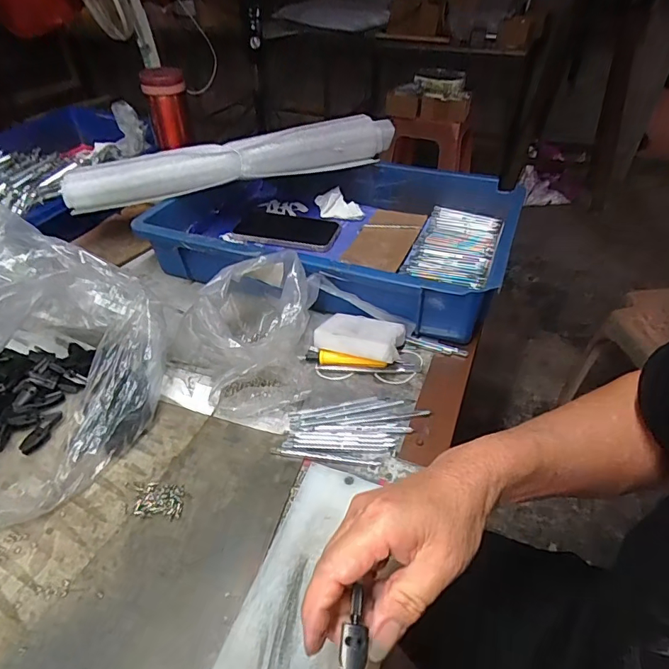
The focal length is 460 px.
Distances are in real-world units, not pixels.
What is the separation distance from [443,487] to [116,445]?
0.919 ft

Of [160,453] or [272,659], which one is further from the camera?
[160,453]

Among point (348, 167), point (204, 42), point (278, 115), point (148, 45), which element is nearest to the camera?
point (348, 167)

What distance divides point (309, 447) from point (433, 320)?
0.198 metres

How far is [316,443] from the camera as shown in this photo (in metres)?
0.397

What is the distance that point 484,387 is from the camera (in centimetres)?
125.0

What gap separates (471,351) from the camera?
47.0 centimetres

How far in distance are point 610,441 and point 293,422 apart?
0.806ft

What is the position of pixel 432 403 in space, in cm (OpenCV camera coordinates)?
(10.1, 7.1, 47.5)

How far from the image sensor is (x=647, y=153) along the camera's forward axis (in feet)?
6.421

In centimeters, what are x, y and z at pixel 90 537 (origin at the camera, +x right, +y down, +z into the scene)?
(-18.1, 15.1, 34.3)

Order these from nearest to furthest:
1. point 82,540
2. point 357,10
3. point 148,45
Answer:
1. point 82,540
2. point 357,10
3. point 148,45

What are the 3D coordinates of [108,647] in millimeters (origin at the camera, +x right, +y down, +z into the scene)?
(-142, 196, 290)

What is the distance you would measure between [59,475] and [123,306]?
147 millimetres

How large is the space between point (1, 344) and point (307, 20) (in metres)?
1.550

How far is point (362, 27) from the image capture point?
1464 mm

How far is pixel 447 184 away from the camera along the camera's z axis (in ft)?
2.069

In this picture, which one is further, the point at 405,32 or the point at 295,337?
the point at 405,32

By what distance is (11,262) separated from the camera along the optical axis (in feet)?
1.333

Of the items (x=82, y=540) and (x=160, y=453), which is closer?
(x=82, y=540)

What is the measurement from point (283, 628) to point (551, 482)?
0.194 m

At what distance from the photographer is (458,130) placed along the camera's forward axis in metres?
1.485

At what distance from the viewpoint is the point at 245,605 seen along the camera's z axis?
30.1 cm
